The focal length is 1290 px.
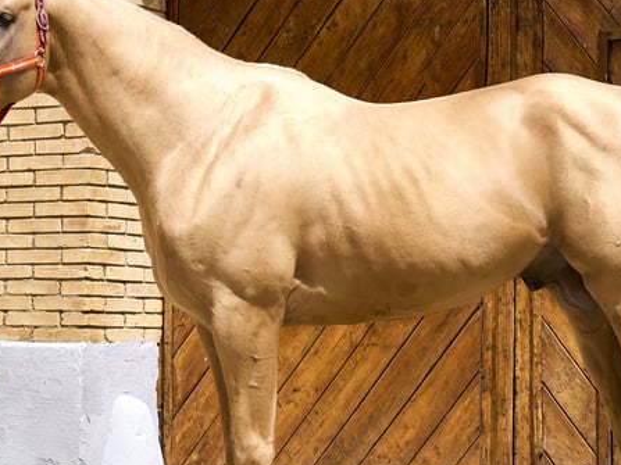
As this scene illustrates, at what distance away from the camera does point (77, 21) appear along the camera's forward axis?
497 cm

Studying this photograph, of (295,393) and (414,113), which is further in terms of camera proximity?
(295,393)

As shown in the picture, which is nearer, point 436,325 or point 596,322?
point 596,322

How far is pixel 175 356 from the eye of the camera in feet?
25.4

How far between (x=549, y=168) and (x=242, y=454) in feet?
5.16

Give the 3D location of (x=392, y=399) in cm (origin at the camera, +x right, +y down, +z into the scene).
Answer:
(45, 92, 713)

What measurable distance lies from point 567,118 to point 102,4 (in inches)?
72.5

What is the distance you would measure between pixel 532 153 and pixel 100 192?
3076 millimetres

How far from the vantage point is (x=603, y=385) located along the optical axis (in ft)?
17.3

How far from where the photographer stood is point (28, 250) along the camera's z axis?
24.3ft

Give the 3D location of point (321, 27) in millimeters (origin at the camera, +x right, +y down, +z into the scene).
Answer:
(65, -1182, 7454)

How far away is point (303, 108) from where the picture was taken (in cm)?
500

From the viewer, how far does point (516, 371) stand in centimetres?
679

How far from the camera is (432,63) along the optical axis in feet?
23.3

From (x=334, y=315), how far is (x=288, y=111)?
806 mm

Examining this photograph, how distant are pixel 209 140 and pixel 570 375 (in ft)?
8.91

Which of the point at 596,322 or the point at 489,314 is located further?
the point at 489,314

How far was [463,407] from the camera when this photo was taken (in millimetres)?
6917

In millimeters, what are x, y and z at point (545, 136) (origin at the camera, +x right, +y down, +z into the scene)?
(895, -366, 4912)

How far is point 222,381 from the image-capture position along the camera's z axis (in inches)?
198

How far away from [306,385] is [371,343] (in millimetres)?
472
